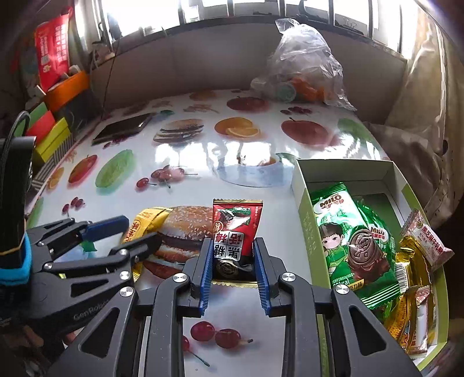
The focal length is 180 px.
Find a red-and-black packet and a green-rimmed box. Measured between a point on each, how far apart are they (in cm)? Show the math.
Red-and-black packet: pixel (235, 217), depth ≈ 12.3 cm
Green-rimmed box: pixel (379, 182), depth ≈ 17.8 cm
Gap across the image ≈ 19.9 cm
Depth gap = 17.8 - 12.3 = 5.5 cm
Distance = √(gap across the image² + depth gap²) = √(19.9² + 5.5²) = 20.6 cm
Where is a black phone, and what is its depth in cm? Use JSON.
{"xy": [128, 127], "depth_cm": 32.9}
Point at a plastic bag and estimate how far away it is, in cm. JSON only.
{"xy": [303, 70], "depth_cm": 27.1}
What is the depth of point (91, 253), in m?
0.159
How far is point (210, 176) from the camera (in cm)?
21.5
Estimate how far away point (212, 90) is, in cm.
43.0
